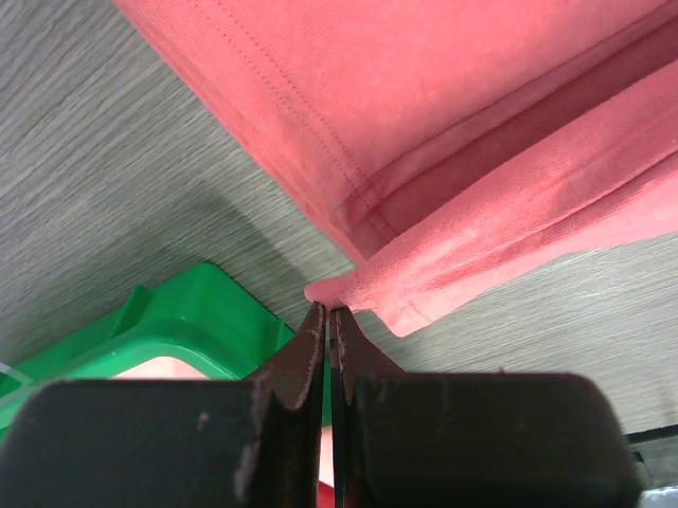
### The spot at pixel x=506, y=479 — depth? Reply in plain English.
The range from the camera to the spot at pixel x=506, y=479 is 2.9 centimetres.

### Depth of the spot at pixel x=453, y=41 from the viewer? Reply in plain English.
Looking through the camera, the spot at pixel x=453, y=41 is about 14.0 centimetres away.

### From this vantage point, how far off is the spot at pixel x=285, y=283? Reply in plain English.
Looking through the camera, the spot at pixel x=285, y=283 is about 22.3 centimetres away.

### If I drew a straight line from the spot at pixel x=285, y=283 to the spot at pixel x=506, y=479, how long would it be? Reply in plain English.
The vector from the spot at pixel x=285, y=283 to the spot at pixel x=506, y=479 has a length of 19.8 centimetres.

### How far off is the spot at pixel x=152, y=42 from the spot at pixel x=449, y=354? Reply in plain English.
The segment joining the spot at pixel x=449, y=354 and the spot at pixel x=152, y=42 has a length of 22.6 centimetres.

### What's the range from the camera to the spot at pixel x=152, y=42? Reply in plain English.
The distance between the camera and the spot at pixel x=152, y=42 comes out to 14.2 centimetres.

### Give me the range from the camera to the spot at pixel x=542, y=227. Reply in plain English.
From the lens, the spot at pixel x=542, y=227 is about 16.5 centimetres away.

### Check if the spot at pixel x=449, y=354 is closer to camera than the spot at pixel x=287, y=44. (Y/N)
N

